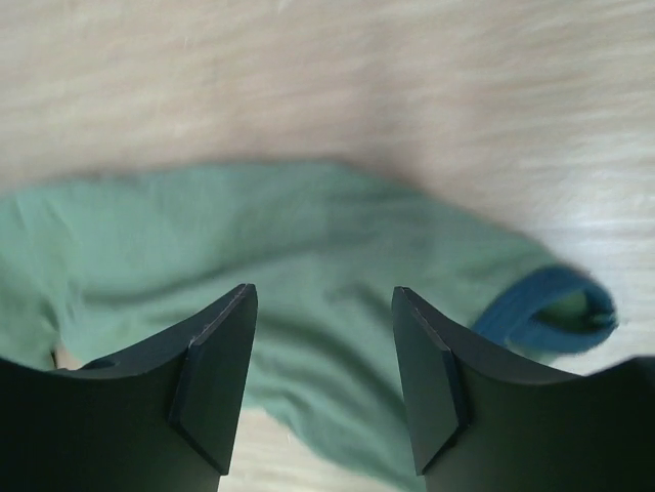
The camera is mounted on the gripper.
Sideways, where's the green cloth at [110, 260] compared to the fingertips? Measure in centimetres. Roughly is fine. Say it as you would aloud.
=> left by seventeen centimetres
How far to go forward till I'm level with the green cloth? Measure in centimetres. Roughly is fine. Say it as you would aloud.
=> eleven centimetres
